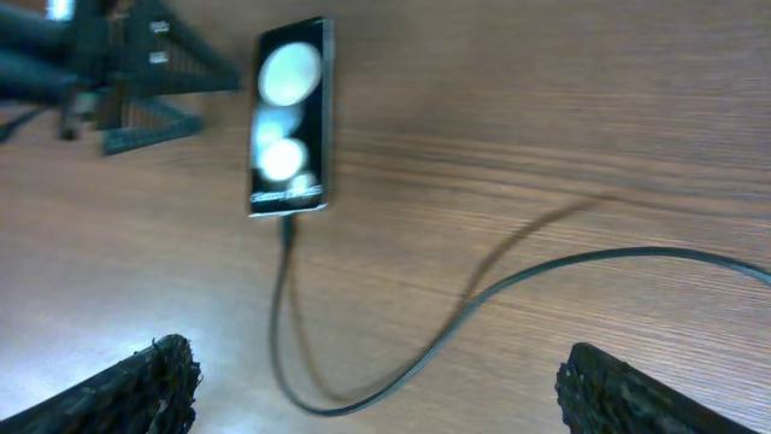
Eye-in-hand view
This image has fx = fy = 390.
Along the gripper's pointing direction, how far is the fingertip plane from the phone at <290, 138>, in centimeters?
24.1 cm or so.

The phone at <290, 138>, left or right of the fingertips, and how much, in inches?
About 3.0 in to the left, I think.

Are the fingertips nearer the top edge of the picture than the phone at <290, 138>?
No.

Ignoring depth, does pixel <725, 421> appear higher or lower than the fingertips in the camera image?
In the camera image, pixel <725, 421> appears lower than the fingertips.

